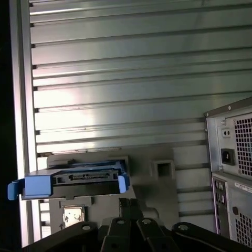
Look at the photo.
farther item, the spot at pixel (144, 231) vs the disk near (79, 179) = The disk near (79, 179)
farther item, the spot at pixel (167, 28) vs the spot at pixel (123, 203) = The spot at pixel (167, 28)
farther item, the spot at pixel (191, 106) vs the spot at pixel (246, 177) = The spot at pixel (191, 106)
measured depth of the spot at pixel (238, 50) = 38cm
